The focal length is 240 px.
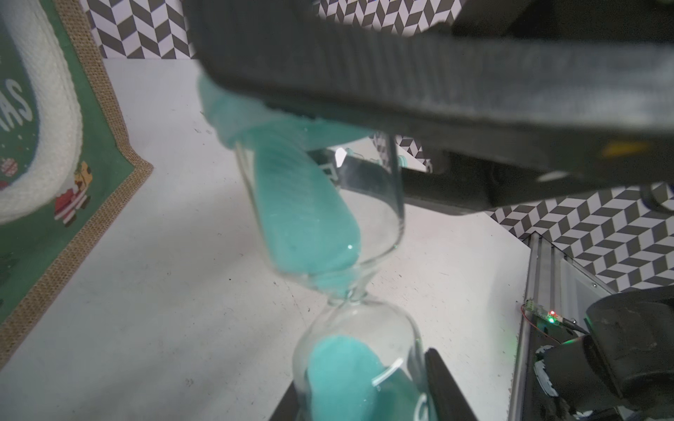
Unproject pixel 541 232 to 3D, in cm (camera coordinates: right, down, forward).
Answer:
(41.6, 2.3, 51.4)

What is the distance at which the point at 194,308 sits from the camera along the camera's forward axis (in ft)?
0.69

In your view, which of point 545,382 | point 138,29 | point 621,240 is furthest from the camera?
point 621,240

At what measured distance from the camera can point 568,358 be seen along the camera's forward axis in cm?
26.0

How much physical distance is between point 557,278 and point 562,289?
0.02 meters

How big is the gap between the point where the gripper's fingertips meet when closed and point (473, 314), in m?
0.29

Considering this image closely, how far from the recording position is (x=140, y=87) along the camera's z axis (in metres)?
0.36

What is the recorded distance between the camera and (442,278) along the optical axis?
34.1 centimetres

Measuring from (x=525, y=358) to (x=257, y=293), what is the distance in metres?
0.34

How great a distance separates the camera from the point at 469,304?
0.33 meters

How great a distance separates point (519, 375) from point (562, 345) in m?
0.06

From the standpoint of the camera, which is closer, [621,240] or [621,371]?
[621,371]

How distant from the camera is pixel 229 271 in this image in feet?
0.79

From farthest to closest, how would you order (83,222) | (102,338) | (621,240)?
(621,240) → (83,222) → (102,338)

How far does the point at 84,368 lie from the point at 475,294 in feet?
1.36

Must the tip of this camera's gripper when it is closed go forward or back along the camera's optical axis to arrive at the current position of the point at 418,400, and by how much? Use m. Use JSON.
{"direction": "back", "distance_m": 0.026}

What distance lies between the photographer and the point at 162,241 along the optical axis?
9.32 inches

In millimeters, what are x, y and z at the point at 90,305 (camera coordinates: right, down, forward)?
(-211, 64, 190)

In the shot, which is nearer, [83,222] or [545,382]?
[83,222]

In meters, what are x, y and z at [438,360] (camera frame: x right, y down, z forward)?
(0.031, 0.047, 0.084)

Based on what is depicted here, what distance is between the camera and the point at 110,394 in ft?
0.54

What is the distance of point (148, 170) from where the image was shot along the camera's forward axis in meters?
0.28

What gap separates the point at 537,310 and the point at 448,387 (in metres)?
0.38

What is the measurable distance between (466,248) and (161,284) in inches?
16.38

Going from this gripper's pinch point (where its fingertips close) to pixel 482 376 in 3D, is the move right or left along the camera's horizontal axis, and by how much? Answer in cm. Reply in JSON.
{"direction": "right", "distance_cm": 15.0}

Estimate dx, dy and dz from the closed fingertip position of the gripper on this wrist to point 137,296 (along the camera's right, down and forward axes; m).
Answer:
(-0.184, 0.011, 0.108)

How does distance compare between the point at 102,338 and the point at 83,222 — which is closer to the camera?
the point at 102,338
